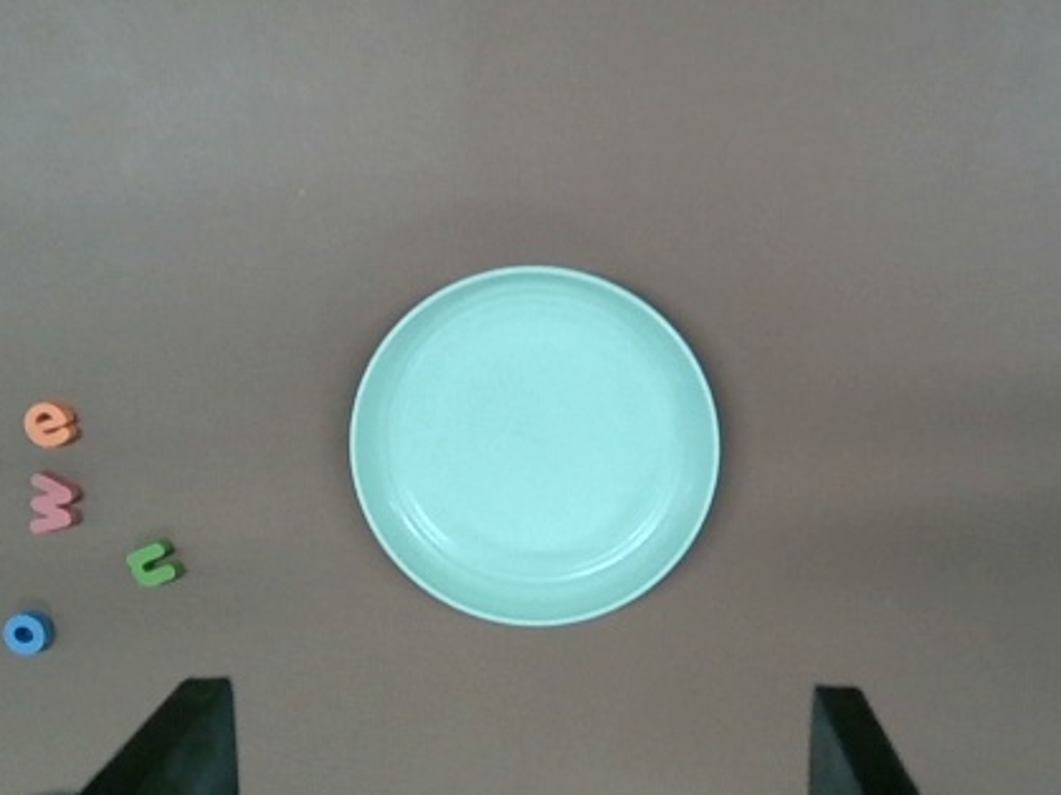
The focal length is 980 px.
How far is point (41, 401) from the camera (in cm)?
55.7
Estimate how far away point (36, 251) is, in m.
0.55
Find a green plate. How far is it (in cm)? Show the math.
Pixel: (535, 444)
Edge pixels: (350, 446), (720, 446)
Apparent size = 720 − 350 = 370 px
Actual size ≈ 20.0 cm
Distance = focal length × actual size / apparent size = 980 × 20.0 / 370 = 53.0 cm
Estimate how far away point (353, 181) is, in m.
0.53
